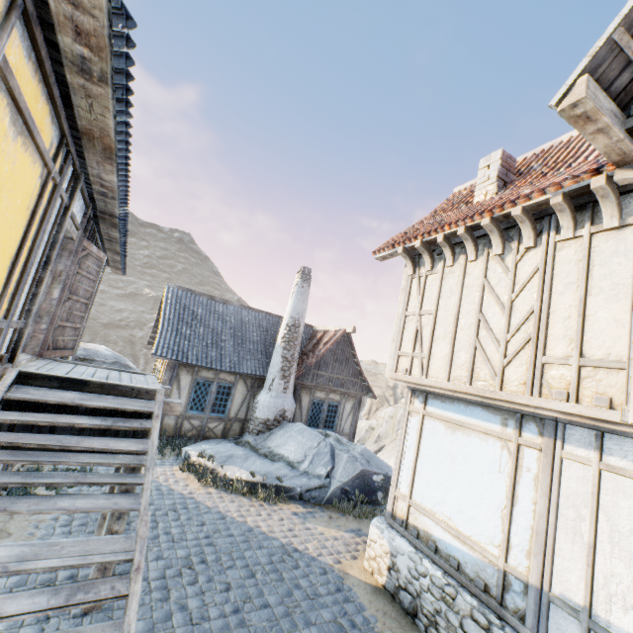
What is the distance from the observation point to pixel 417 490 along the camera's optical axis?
250 inches

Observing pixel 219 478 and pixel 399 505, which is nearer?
pixel 399 505

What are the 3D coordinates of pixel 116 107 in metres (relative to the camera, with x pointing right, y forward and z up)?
(-1.86, 2.93, 1.94)

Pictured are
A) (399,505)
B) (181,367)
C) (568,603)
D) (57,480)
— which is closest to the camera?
(57,480)

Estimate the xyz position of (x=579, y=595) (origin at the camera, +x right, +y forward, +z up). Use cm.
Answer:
(323, 389, -344)

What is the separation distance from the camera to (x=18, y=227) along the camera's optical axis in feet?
10.5

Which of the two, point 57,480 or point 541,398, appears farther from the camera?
point 541,398

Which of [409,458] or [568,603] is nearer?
[568,603]

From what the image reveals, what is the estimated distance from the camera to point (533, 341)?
454 cm

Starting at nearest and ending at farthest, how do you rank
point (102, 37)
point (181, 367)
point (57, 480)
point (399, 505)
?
1. point (102, 37)
2. point (57, 480)
3. point (399, 505)
4. point (181, 367)

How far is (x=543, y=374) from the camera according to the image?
4.35 metres

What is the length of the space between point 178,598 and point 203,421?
8.08 metres

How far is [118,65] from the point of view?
2471mm

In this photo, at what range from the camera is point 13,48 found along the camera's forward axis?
2.20 metres

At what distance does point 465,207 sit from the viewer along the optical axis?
7.04m

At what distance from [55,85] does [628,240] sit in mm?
6429

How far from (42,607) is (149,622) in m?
2.66

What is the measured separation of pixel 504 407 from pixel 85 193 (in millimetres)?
7745

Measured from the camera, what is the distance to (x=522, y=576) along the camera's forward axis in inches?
174

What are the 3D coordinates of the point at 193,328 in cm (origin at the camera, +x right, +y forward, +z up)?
(-511, 1313, -51)

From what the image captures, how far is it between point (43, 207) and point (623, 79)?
252 inches

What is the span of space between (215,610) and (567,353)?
6.30 metres

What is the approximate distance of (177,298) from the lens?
13758 mm
